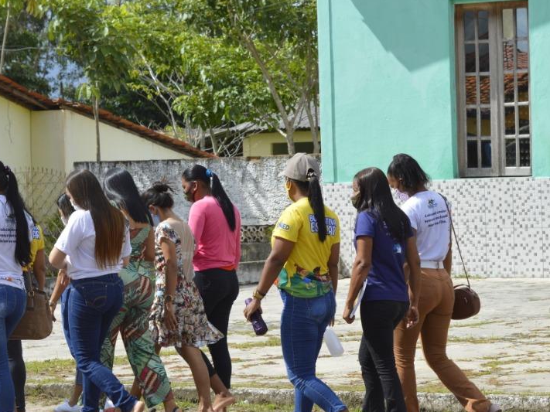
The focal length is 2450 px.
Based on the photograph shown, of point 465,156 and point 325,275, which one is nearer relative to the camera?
point 325,275

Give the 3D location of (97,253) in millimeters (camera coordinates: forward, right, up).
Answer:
(14343, -1040, -276)

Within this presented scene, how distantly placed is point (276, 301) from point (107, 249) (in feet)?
52.9

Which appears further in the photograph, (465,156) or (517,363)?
(465,156)

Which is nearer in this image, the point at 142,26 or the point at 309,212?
the point at 309,212

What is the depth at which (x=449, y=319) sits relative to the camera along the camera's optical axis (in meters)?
14.4

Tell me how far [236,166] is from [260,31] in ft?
28.7

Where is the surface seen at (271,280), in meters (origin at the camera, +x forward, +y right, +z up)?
(13.16, -0.02, -0.40)

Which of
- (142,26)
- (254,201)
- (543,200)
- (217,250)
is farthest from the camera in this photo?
(142,26)

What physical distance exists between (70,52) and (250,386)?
94.1 feet

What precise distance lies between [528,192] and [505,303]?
466 centimetres

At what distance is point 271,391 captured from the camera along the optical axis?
57.5ft

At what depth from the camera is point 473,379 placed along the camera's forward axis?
707 inches

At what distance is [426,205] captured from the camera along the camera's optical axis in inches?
559

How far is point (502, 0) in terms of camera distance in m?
31.9

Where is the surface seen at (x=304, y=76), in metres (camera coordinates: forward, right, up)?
(60.50, 0.73, 3.20)

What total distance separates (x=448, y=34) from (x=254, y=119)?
29825 mm

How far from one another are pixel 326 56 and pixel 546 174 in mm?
3835

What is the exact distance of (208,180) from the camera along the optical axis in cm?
1649

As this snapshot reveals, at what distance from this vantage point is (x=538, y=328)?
2327cm

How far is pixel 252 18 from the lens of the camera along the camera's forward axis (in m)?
47.1

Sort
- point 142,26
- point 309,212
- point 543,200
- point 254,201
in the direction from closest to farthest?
point 309,212, point 543,200, point 254,201, point 142,26

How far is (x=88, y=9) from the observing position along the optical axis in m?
44.9
